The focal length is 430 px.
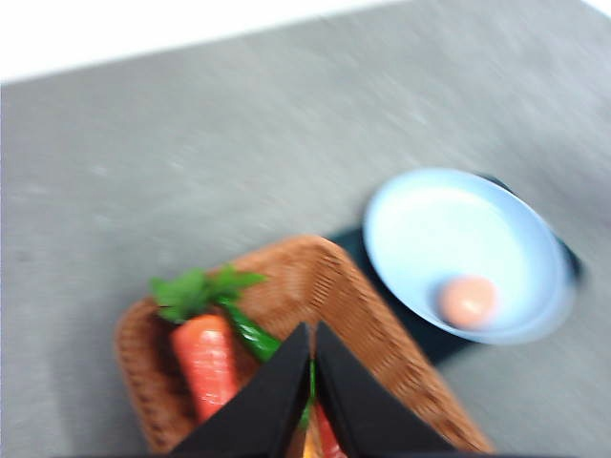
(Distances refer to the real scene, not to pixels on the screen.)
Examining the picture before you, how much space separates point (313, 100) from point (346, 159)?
5.08 inches

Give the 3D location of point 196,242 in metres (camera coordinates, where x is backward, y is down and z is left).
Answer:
(-0.461, 0.015, 0.129)

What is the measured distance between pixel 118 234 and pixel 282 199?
0.179 metres

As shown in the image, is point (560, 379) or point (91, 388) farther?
point (560, 379)

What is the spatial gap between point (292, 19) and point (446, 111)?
309mm

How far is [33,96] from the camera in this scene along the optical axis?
578 mm

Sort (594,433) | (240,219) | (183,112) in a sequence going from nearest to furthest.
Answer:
(594,433) < (240,219) < (183,112)

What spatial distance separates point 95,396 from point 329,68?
554mm

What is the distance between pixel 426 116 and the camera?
639 mm

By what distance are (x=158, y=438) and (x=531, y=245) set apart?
0.416m

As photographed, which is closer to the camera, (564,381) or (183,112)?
(564,381)

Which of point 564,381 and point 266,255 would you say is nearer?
point 266,255

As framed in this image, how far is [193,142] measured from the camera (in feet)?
1.822

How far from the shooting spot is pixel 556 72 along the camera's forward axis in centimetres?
75.7

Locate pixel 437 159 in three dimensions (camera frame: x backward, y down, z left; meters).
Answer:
(-0.583, -0.092, -0.161)

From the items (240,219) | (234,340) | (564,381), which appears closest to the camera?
(234,340)

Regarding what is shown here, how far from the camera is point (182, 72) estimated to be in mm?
645

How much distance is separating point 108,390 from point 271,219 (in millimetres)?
228

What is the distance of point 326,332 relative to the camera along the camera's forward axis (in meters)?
0.117

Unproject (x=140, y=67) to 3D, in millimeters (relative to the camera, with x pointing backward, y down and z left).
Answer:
(-641, -237, 260)

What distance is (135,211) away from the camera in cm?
47.9

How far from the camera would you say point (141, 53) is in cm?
64.3

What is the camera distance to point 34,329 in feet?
1.267
